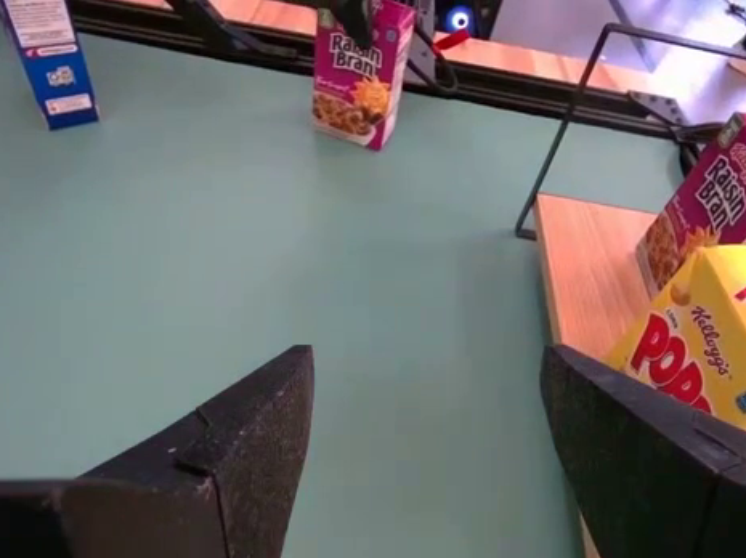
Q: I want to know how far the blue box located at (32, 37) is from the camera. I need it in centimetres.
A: 38.7 cm.
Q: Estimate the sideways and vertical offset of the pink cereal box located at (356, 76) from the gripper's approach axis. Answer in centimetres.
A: 4.2 cm left, 6.6 cm up.
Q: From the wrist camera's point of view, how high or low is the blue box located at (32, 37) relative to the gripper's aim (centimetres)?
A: 9.3 cm up.
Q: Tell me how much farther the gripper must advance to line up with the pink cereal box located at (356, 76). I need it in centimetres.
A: 38.7 cm.
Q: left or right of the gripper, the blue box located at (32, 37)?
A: Left.
